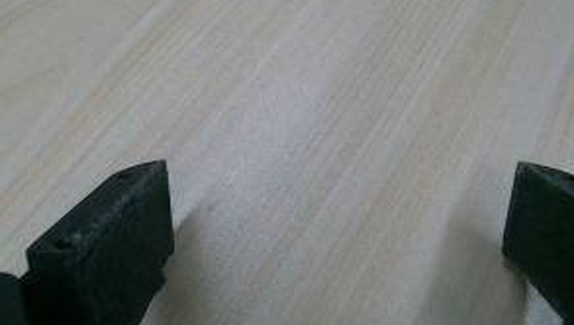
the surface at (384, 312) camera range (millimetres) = 96
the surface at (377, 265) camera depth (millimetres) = 101
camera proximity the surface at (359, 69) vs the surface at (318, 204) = surface at (318, 204)
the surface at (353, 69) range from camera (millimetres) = 129
